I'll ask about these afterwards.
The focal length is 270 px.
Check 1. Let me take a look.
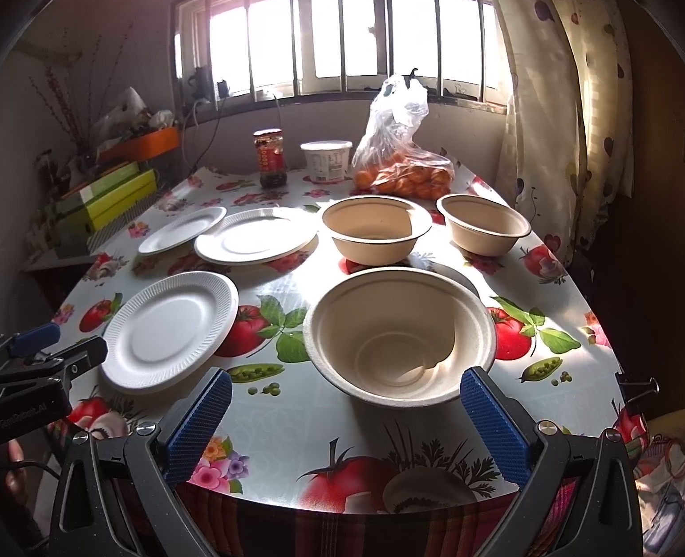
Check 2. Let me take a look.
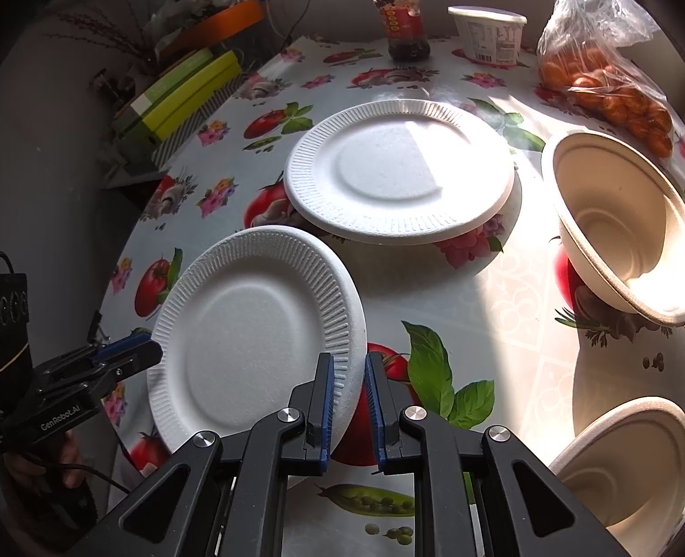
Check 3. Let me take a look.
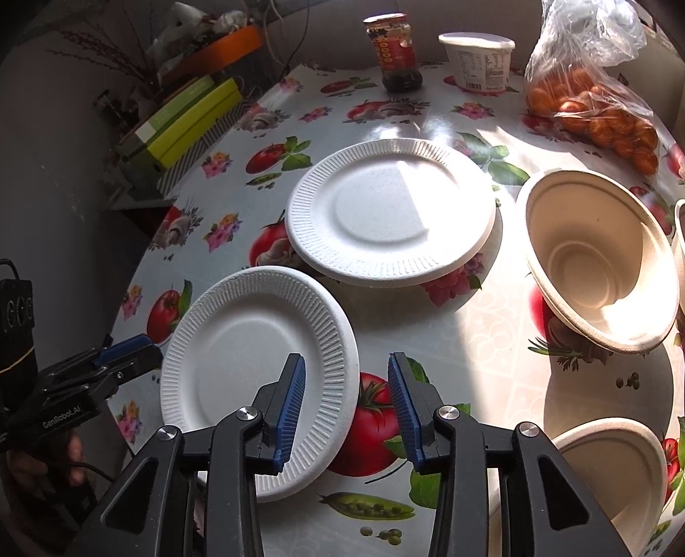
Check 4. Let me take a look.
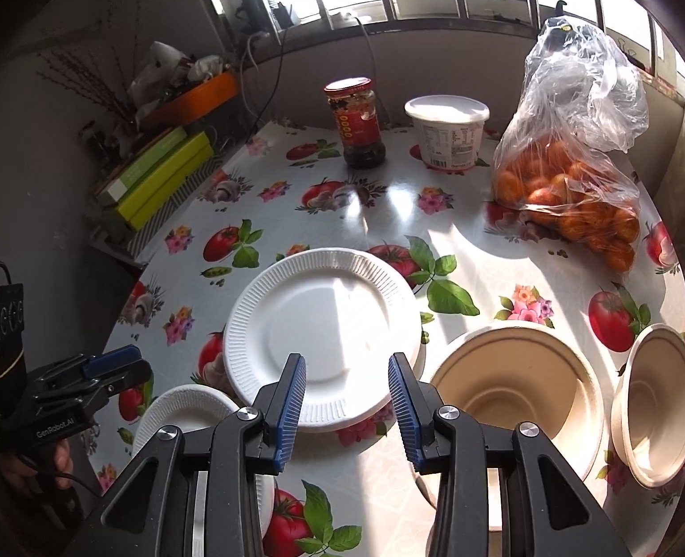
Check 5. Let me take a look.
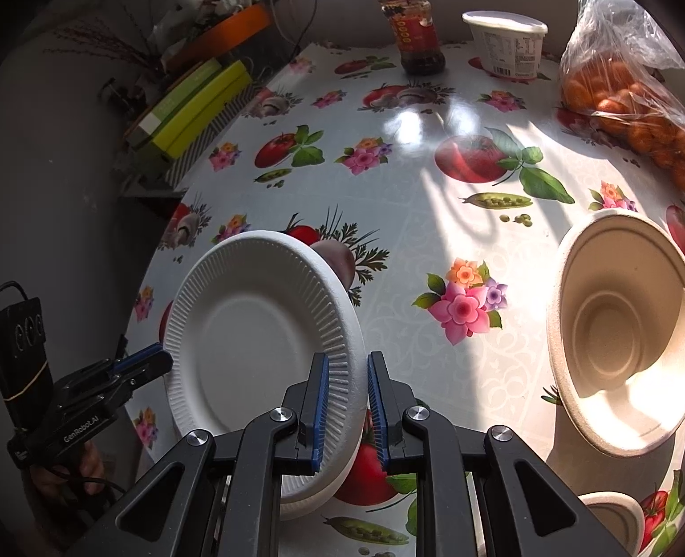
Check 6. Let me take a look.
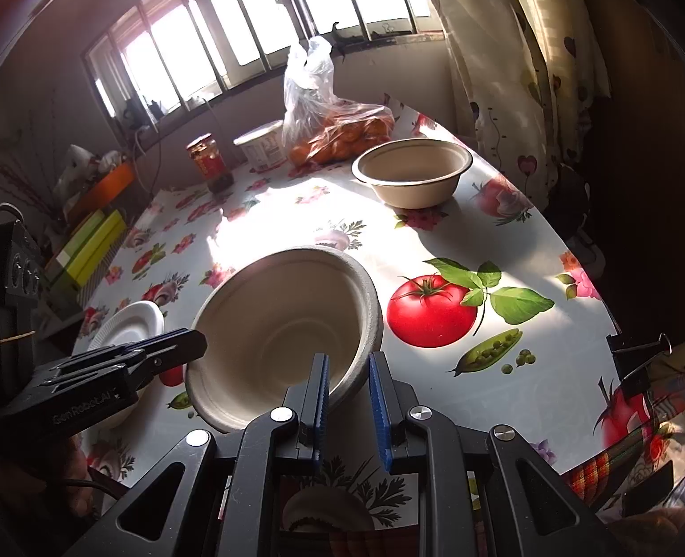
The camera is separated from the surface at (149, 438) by 17.9 centimetres.
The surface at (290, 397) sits 8.8 centimetres from the camera.
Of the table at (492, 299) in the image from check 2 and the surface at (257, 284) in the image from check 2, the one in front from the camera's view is the table at (492, 299) in the image from check 2.
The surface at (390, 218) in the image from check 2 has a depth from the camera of 16.7 centimetres.
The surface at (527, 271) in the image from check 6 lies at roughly 19.2 centimetres from the camera.
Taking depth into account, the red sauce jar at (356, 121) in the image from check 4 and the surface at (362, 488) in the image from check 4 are 41.2 centimetres apart.
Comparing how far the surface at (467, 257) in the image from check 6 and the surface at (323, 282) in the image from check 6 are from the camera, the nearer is the surface at (323, 282) in the image from check 6.
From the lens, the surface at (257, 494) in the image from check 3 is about 12.8 centimetres away.
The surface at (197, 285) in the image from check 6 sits 32.2 centimetres from the camera.
